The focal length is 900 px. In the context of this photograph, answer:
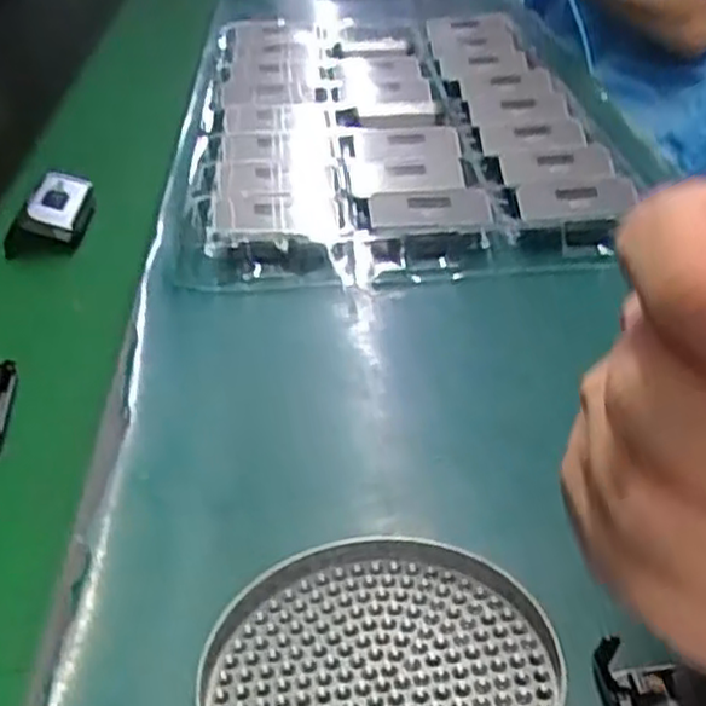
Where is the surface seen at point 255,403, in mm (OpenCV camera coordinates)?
(-47, 25, 441)

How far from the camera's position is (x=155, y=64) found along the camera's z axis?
4.261 feet

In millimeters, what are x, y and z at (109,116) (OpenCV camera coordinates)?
(-338, -326, 1314)

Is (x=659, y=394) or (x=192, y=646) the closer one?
(x=659, y=394)

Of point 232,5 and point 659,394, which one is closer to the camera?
point 659,394

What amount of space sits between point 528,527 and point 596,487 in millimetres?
168

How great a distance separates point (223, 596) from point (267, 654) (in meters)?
0.044

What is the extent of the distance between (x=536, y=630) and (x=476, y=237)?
0.291 m

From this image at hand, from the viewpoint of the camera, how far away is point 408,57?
80.7cm

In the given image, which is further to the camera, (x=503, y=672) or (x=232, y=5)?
(x=232, y=5)

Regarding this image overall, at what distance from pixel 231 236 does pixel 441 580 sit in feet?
0.948

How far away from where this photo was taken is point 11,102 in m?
1.446

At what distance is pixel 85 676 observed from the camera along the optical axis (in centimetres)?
29.8

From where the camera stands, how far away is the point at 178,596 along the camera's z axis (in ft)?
1.093

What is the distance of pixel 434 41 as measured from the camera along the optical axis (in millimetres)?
850

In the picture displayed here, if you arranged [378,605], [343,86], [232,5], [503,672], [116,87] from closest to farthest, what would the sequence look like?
[503,672] < [378,605] < [343,86] < [232,5] < [116,87]

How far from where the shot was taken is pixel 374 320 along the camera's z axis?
499 mm

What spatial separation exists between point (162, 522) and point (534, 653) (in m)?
0.158

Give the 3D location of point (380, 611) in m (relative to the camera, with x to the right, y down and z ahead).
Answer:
(0.010, 0.091, 0.310)

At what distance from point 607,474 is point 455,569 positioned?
0.143 meters

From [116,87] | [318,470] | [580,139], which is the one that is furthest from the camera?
[116,87]

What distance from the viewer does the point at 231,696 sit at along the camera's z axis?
0.284 m

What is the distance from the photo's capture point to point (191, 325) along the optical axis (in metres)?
0.502
